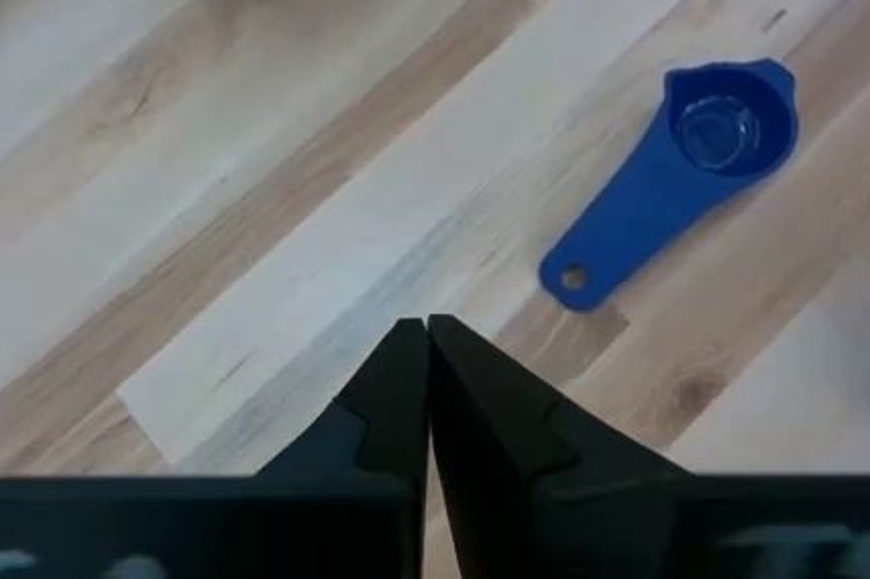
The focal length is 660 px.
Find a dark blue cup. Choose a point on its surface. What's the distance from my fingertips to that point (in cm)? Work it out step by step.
Where the fingertips would meet: at (424, 347), depth ≈ 11.0 cm
Dark blue cup: at (679, 182), depth ≈ 27.3 cm
Forward = object depth - fingertip depth = 27.3 - 11.0 = 16.3 cm
Right of the fingertips ≈ 12.1 cm
Down from the fingertips ≈ -4.0 cm
Distance = sqrt(forward^2 + right^2 + down^2) = sqrt(16.3^2 + 12.1^2 + (-4.0)^2) = 20.7 cm
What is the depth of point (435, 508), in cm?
26.9
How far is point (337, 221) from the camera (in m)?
0.305
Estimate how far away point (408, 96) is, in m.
0.318
